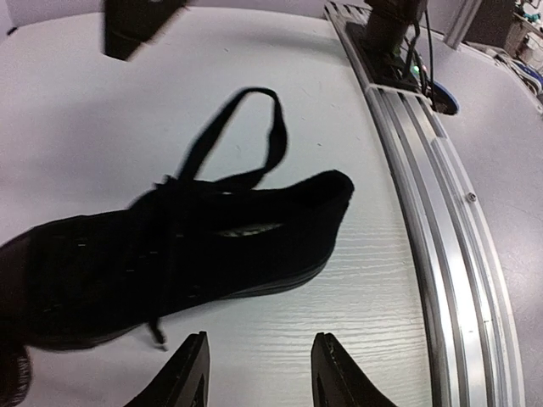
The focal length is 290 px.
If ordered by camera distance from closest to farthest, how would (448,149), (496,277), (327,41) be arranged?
(496,277) < (448,149) < (327,41)

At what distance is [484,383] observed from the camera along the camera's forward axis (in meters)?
0.14

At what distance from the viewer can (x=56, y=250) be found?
0.14 m

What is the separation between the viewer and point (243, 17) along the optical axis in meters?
0.44

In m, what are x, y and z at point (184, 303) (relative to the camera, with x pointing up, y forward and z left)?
(-0.054, 0.140, 0.041)

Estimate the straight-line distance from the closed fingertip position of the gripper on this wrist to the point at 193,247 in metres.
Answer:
0.07

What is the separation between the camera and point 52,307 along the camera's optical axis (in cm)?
12.1

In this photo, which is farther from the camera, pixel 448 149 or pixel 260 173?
pixel 448 149

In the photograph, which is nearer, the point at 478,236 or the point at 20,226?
the point at 20,226

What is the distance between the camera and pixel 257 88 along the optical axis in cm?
31.5

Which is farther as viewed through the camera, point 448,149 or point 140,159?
point 448,149

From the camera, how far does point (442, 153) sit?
0.28 meters

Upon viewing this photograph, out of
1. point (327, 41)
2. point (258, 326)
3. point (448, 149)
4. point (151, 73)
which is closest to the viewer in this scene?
point (258, 326)

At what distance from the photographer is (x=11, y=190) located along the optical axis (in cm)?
20.3

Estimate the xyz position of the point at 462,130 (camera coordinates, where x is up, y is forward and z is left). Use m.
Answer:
(0.090, 0.314, -0.263)

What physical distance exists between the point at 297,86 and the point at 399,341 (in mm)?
286

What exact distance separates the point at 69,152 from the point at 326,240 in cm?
24.7

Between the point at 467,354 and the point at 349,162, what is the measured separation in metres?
0.20

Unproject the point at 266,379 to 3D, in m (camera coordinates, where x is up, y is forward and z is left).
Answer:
(-0.112, 0.156, -0.002)

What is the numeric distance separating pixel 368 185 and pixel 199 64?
0.25 metres

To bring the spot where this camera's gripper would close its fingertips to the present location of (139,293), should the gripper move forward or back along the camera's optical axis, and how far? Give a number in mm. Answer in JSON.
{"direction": "forward", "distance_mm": 39}

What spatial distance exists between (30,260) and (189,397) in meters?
0.13

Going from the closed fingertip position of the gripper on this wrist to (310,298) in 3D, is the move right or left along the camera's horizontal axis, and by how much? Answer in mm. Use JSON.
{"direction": "right", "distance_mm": 31}

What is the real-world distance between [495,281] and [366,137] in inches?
7.69

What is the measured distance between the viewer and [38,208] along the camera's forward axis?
19.8 cm

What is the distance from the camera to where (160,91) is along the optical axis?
296 millimetres

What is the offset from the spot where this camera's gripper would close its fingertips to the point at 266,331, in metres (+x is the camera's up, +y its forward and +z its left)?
(-0.034, 0.080, -0.001)
